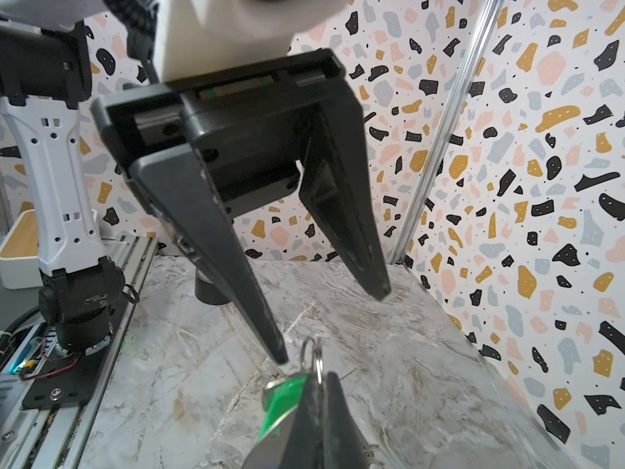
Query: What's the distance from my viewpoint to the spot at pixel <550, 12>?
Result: 57 cm
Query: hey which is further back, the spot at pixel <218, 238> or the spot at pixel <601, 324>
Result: the spot at pixel <601, 324>
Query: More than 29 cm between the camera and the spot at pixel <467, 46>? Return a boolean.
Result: true
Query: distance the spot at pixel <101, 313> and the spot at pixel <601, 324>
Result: 81 cm
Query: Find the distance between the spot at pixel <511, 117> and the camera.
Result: 64 cm
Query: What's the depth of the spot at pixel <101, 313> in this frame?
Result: 44 cm
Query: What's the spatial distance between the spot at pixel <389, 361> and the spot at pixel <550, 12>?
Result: 75 cm
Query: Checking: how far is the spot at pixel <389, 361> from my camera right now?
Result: 58 cm
